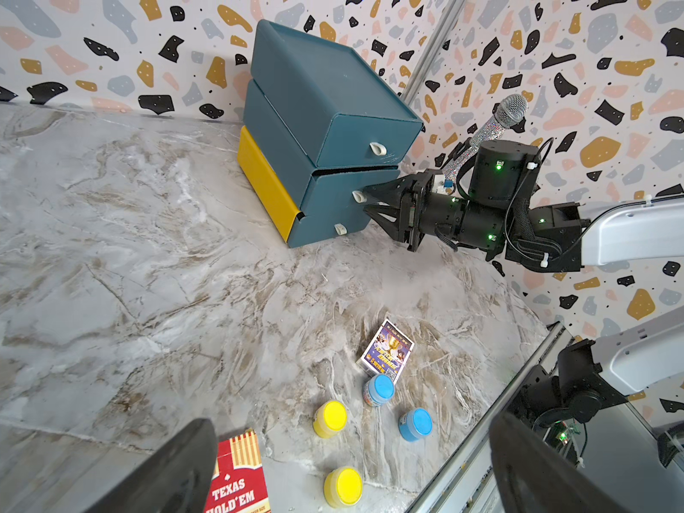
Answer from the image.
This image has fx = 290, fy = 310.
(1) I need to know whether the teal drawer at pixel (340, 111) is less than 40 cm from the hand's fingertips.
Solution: yes
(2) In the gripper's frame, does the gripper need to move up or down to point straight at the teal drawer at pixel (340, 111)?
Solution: up
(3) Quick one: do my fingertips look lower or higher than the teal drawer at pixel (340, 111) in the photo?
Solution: lower
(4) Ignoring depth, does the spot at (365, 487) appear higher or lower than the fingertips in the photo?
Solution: lower
